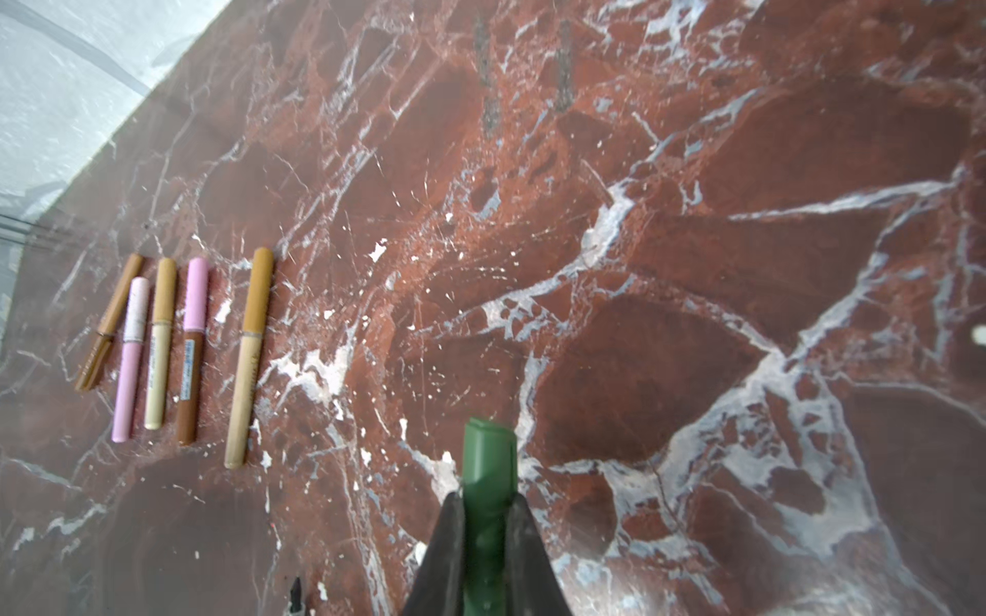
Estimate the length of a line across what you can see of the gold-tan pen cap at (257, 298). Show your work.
Real size ~ 5.8 cm
Edge pixels: (253, 333), (264, 248)
Size in the image = sqrt((264 - 253)**2 + (333 - 248)**2) = 86 px
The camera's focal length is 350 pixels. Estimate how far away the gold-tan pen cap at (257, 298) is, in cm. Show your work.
Depth = focal length * real size / size in the image = 350 * 5.8 / 86 = 23.6 cm
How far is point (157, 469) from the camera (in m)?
0.272
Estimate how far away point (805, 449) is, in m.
0.112
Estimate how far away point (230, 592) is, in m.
0.211
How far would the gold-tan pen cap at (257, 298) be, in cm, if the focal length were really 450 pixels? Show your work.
Depth = focal length * real size / size in the image = 450 * 5.8 / 86 = 30.3 cm
